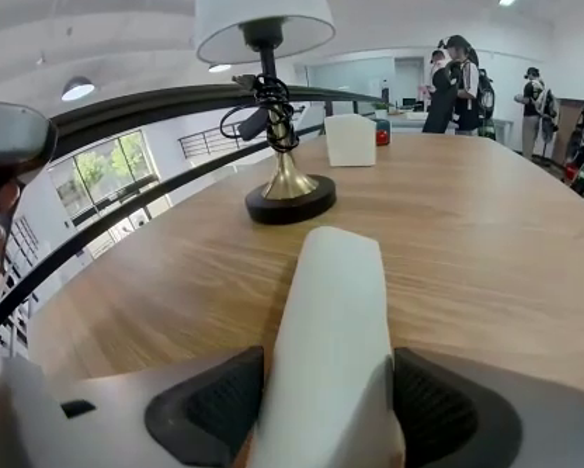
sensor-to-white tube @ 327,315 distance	4.0 inches
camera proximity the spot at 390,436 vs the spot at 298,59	the spot at 390,436
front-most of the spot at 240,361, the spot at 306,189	the spot at 240,361
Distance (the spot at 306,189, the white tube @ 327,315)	8.0 inches
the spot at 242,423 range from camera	2.7 inches
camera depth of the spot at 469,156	16.3 inches
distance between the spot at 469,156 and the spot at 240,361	24.9 inches
